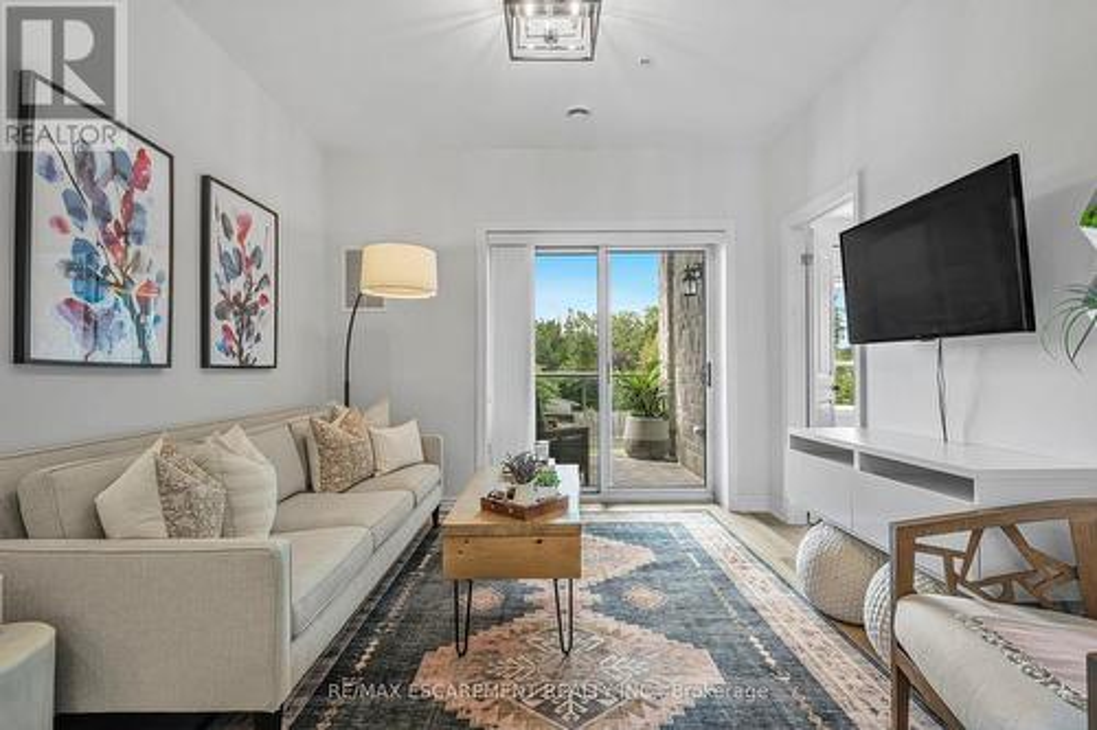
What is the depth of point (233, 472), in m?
2.039
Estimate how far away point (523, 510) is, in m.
2.268
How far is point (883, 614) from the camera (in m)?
1.978
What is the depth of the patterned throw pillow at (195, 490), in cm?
181.0
